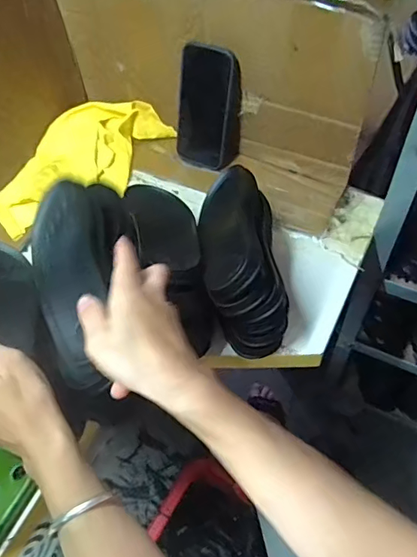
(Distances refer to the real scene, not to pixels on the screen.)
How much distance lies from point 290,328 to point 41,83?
543mm

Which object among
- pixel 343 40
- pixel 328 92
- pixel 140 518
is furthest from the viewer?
pixel 140 518

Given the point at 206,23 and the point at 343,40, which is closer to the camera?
the point at 343,40

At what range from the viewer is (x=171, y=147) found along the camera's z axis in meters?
0.748

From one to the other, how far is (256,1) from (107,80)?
0.313 metres

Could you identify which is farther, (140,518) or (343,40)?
(140,518)

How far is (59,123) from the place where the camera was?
77.6 cm

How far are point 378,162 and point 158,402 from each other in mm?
582

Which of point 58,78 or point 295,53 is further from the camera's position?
point 58,78

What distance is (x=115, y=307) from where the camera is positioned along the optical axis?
344 mm

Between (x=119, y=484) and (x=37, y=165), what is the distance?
85.0cm

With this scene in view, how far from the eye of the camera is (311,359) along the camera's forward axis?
1.735 feet

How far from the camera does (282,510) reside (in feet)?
1.083

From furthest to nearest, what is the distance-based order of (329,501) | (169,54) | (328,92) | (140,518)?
(140,518)
(169,54)
(328,92)
(329,501)

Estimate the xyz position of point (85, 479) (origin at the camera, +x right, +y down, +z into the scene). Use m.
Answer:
(-0.093, 0.153, 0.351)

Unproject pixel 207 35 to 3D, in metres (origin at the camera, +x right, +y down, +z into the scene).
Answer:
(0.000, -0.324, 0.619)

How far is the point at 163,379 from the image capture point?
1.056 ft

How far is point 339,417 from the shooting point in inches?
46.20

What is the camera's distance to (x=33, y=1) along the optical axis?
0.659 m

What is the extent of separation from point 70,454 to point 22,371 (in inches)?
2.92

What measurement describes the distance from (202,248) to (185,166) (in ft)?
0.900

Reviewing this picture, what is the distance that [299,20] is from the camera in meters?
0.546

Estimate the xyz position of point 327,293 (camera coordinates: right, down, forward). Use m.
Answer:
(0.150, 0.019, 0.574)
